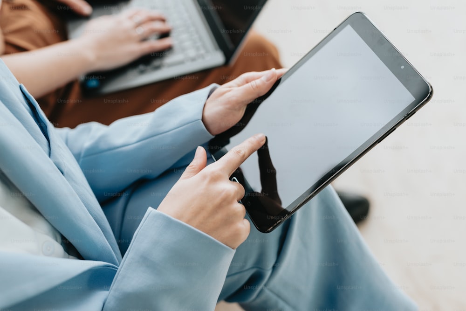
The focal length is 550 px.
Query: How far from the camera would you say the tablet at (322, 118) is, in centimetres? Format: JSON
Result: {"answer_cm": 47.3}
